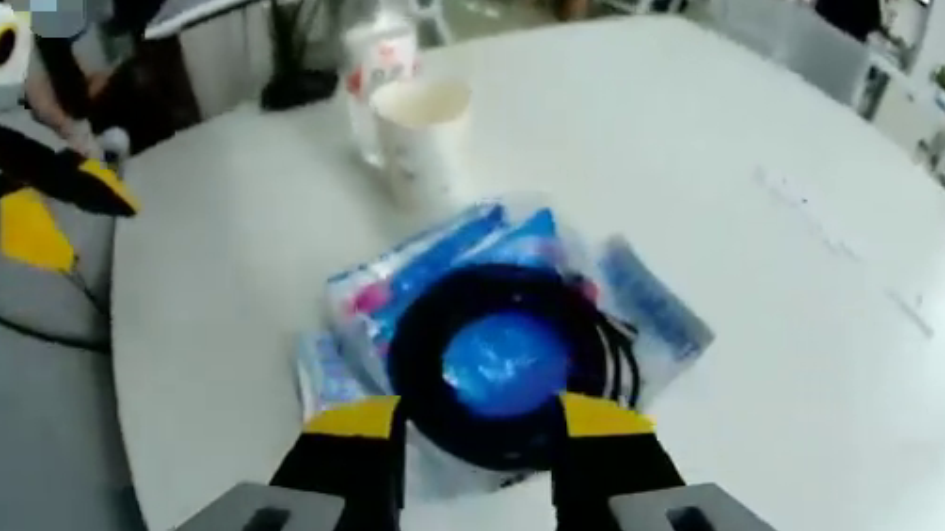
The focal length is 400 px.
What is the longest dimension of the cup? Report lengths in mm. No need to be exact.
Roughly 96 mm.

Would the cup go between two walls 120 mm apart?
Yes.

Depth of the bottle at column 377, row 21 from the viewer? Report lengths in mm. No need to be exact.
Roughly 257 mm.

